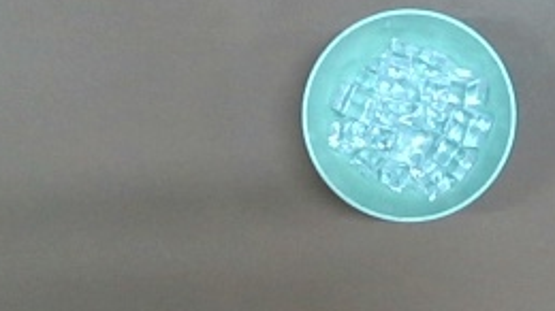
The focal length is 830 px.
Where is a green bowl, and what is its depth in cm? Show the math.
Pixel: (363, 41)
Edge pixels: (302, 115), (515, 115)
Apparent span = 515 - 302 = 213 px
Actual span ≈ 13.8 cm
Distance = focal length · actual span / apparent span = 830 · 13.8 / 213 = 53.8 cm
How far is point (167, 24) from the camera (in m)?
0.572
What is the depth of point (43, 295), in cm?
59.0
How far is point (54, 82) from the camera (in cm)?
57.7
